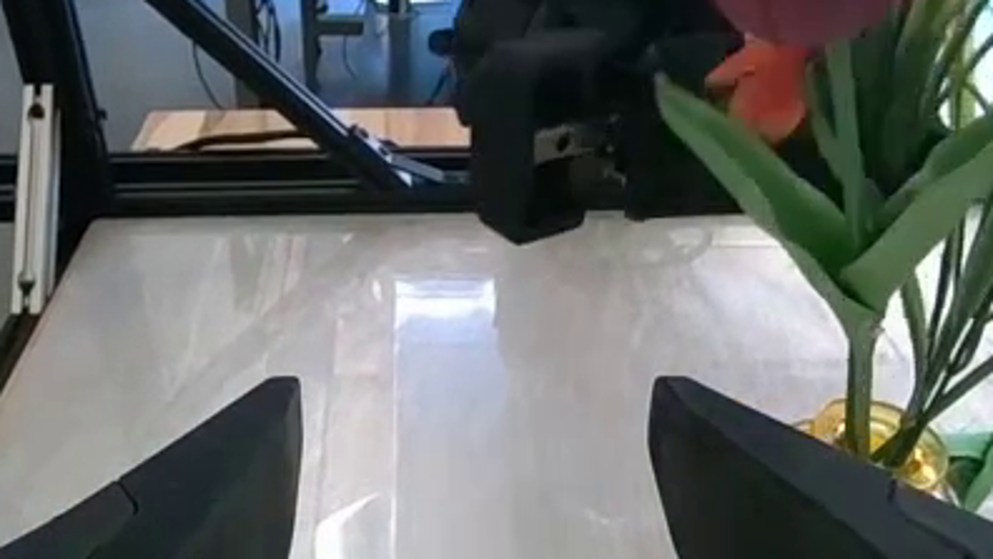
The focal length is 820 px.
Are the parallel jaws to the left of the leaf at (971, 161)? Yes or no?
Yes.
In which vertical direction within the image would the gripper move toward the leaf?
Up.
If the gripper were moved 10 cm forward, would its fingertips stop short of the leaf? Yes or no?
No.
